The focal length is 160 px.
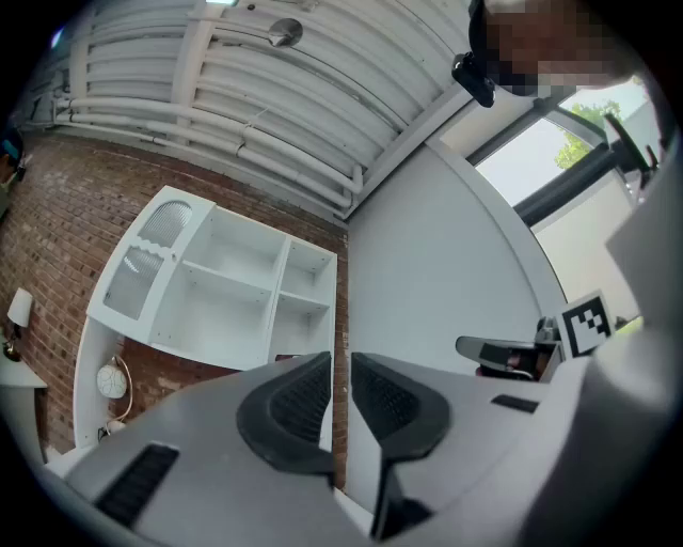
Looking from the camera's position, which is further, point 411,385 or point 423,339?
point 423,339

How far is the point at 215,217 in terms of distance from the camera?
2.195 ft

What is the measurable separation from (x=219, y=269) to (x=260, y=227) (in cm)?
33.4

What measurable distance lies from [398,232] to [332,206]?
0.678 metres

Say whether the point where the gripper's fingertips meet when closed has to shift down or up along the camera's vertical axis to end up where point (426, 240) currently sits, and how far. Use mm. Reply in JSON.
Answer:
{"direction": "up", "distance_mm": 238}

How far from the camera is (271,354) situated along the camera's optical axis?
745mm

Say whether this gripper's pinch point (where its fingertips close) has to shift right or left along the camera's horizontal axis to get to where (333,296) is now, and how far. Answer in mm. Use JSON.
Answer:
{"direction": "left", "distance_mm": 48}

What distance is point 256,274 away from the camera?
2.868ft

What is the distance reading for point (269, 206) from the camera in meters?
1.229

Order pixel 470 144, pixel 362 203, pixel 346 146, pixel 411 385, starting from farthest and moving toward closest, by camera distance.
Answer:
pixel 362 203 > pixel 346 146 > pixel 470 144 > pixel 411 385

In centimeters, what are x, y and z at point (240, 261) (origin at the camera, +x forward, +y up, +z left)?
(84.4, 6.9, 58.2)

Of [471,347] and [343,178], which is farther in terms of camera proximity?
[343,178]

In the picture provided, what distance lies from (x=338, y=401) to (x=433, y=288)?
0.890m

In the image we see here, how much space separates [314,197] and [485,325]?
144.9 centimetres

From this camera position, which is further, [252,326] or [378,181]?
[378,181]

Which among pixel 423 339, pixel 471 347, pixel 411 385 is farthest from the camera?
pixel 423 339

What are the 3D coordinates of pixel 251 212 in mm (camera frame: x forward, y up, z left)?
(1104, 471, 692)

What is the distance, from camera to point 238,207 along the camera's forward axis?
1.052 metres

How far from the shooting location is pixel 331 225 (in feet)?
5.164

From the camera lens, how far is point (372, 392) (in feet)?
0.270

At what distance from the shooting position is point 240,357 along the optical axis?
652mm

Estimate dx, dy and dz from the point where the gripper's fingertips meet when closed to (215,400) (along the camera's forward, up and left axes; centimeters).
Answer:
(-6.7, 0.4, 5.7)

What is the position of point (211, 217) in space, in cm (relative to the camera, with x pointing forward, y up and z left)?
(64.8, 27.6, 64.0)

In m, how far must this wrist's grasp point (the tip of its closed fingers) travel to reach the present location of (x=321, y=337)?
0.714

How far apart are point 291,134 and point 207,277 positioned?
1346mm

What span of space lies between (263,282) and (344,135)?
1.398m

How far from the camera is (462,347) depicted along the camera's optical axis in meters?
0.168
